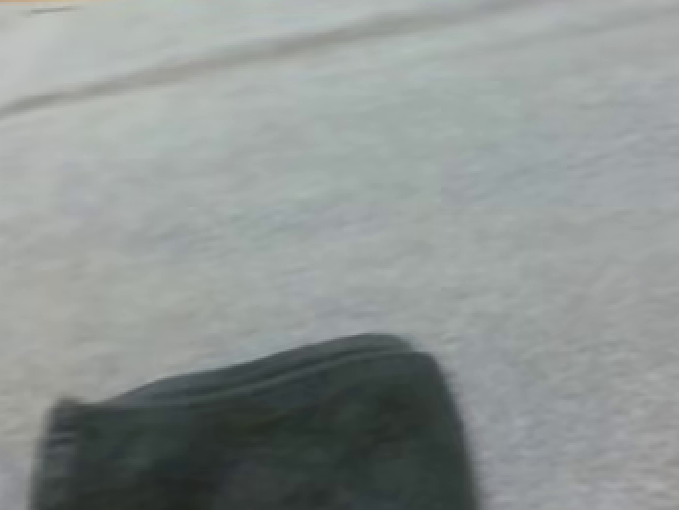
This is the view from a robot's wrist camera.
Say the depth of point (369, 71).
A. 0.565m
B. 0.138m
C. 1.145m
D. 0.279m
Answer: A.
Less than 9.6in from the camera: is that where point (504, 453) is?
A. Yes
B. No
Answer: B.
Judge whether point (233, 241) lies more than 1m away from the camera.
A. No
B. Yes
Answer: A.
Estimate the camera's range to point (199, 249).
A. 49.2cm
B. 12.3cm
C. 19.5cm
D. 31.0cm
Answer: A.
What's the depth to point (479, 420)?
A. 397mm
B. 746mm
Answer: A.
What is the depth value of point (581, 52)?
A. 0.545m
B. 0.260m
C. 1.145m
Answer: A.
